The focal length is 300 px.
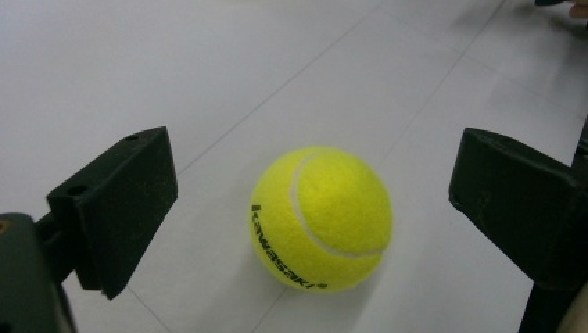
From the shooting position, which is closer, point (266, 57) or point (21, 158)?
point (21, 158)

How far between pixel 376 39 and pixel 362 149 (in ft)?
0.403

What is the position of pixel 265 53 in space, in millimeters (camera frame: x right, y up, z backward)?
(-22, 90, -240)

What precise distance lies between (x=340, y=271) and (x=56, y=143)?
18.1 centimetres

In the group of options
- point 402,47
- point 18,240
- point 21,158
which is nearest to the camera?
point 18,240

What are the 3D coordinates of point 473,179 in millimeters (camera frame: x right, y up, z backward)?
(49, -4, -81)

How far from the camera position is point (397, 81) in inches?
9.48

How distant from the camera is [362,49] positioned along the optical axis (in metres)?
0.257

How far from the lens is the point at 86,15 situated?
24.1 centimetres

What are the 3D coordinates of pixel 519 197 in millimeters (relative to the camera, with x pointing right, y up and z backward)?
(53, -7, -69)

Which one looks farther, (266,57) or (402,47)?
(402,47)

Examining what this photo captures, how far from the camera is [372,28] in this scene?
0.898ft

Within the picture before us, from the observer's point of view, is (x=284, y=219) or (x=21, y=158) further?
(x=21, y=158)

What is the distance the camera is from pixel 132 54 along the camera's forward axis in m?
0.224

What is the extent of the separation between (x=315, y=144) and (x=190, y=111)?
87mm

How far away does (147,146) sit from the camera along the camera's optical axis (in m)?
0.078

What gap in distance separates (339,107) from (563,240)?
0.170 metres

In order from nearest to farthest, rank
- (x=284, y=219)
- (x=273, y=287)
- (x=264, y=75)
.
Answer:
1. (x=284, y=219)
2. (x=273, y=287)
3. (x=264, y=75)

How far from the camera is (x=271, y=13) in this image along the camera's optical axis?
268 mm

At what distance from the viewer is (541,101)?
0.810 feet

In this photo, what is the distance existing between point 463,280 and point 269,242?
0.116 meters

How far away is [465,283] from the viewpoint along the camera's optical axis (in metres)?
0.162

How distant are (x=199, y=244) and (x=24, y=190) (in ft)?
0.330
